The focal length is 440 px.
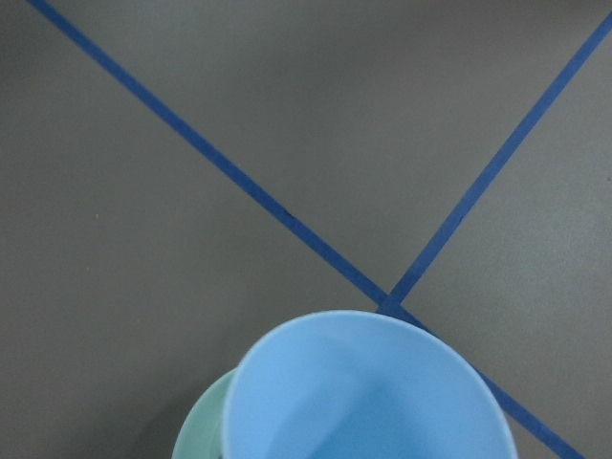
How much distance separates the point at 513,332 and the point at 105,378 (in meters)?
0.280

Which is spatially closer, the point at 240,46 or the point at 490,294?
the point at 490,294

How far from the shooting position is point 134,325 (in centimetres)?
29.8

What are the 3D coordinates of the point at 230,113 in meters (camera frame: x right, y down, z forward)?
(-0.059, -0.090, 0.347)

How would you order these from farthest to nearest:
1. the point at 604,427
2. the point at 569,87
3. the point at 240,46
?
the point at 569,87
the point at 240,46
the point at 604,427

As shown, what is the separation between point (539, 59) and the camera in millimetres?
394

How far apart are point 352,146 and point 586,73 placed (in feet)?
0.740

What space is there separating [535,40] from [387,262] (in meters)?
0.254

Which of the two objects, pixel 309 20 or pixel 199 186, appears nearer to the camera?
pixel 199 186

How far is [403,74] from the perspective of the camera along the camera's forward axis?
1.252 ft

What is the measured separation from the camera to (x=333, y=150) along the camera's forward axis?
35.7 centimetres

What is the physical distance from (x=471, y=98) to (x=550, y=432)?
262mm

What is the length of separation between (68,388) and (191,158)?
17.7cm

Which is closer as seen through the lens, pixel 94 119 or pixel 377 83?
pixel 94 119

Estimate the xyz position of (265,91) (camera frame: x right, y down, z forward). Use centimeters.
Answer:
(-3.3, -11.1, 35.7)

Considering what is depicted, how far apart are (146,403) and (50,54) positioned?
10.78 inches

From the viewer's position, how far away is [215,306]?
1.014 feet

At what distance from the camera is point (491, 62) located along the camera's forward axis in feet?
1.285

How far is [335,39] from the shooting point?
1.230ft

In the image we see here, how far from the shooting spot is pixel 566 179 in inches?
14.08

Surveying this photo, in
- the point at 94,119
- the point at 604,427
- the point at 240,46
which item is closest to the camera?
the point at 604,427

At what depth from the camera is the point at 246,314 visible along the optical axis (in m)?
0.312

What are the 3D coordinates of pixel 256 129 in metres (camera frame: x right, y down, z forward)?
(-0.039, -0.078, 0.348)
